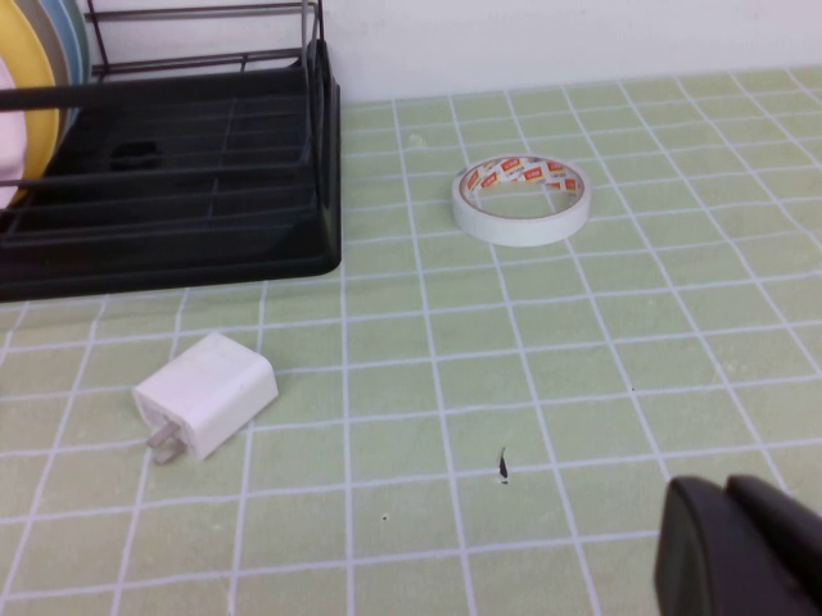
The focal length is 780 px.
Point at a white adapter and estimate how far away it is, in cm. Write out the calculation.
Location: (218, 384)
Edges: (153, 434), (261, 355)
Apparent size = sqrt((261 - 153)^2 + (434 - 355)^2) = 134 px
True size: about 6.3 cm
Depth = focal length * true size / apparent size = 780 * 6.3 / 134 = 36.7 cm
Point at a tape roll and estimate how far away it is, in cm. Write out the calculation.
Location: (515, 167)
Edges: (452, 200), (590, 200)
Apparent size = 590 - 452 = 138 px
True size: about 8.9 cm
Depth = focal length * true size / apparent size = 780 * 8.9 / 138 = 50.3 cm
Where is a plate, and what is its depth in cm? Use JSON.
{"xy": [21, 50], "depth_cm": 46.1}
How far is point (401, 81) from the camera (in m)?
0.678
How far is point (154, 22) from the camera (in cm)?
64.7
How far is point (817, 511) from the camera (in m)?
0.348
